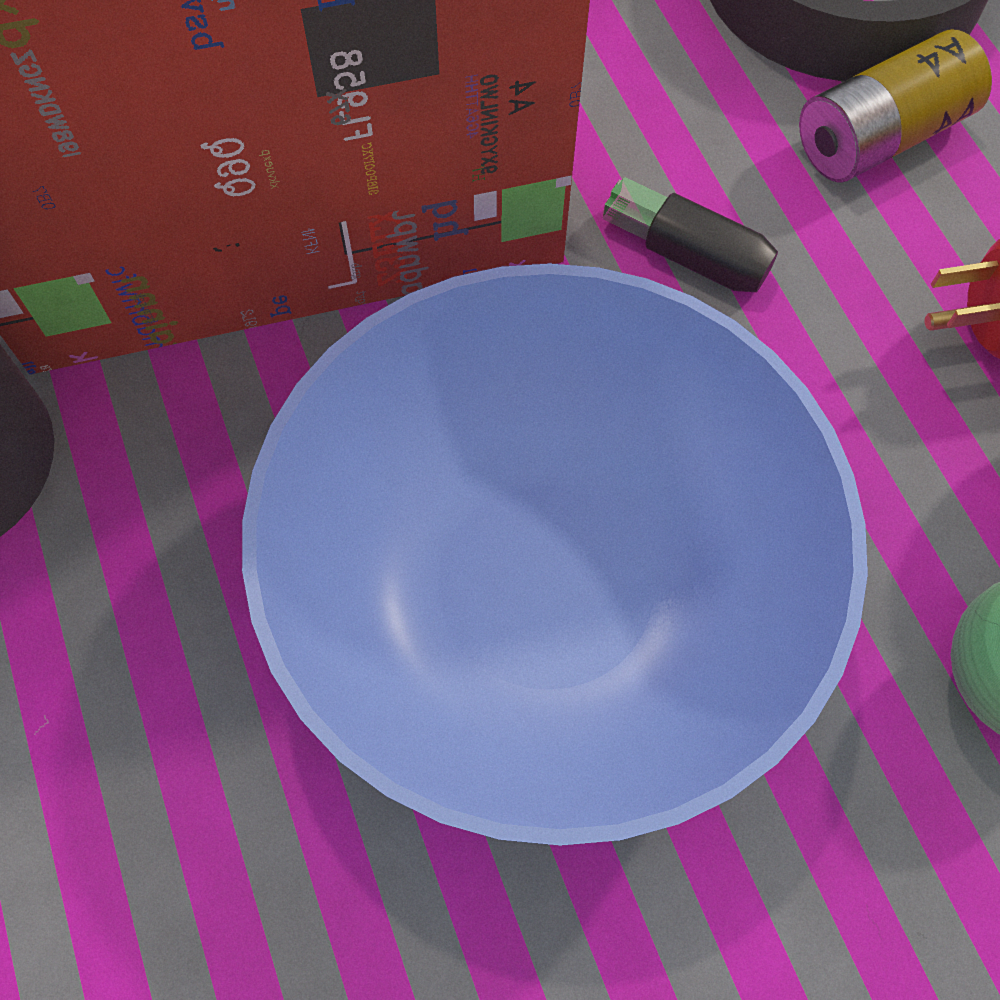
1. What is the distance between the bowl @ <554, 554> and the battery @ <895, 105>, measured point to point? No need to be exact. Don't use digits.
Six inches.
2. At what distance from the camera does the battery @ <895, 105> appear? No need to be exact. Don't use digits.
Twelve inches.
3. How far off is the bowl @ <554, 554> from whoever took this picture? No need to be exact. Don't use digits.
Eleven inches.
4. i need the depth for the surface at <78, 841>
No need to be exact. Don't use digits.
Ten inches.
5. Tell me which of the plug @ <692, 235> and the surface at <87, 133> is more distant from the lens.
The plug @ <692, 235>.
